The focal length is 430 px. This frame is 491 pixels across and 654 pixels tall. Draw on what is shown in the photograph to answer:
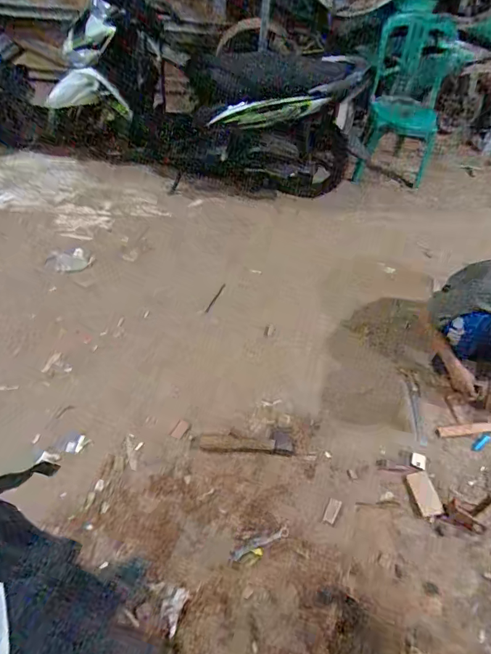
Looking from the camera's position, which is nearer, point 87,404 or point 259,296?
point 87,404

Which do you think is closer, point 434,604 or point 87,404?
point 434,604

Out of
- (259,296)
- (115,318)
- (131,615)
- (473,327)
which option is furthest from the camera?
(259,296)

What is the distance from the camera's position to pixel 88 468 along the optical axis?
4.895 feet

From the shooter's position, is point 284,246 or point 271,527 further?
point 284,246

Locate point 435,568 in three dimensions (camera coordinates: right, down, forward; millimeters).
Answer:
(592, 749, 1376)

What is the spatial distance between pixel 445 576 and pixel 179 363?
3.910 feet

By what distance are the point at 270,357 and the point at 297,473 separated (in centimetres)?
50.8

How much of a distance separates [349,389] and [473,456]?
1.599 ft

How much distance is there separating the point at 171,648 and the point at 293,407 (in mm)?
833

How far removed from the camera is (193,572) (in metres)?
1.338

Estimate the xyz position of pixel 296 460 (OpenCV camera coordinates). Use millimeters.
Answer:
(184, 480, 1583)

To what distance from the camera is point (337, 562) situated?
1.388 metres

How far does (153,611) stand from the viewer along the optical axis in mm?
1275

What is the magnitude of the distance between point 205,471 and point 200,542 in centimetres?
21.9

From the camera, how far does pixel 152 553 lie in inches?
53.98

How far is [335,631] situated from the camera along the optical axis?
124.1cm

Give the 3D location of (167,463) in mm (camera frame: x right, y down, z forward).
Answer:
(-269, 471, 1528)

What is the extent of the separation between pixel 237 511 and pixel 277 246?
1262 mm

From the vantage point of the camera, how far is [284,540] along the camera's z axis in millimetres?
1414

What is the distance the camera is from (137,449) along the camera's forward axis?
1.548 meters

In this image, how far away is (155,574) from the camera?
1336 millimetres

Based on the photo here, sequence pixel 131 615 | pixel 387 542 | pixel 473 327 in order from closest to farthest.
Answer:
1. pixel 131 615
2. pixel 387 542
3. pixel 473 327
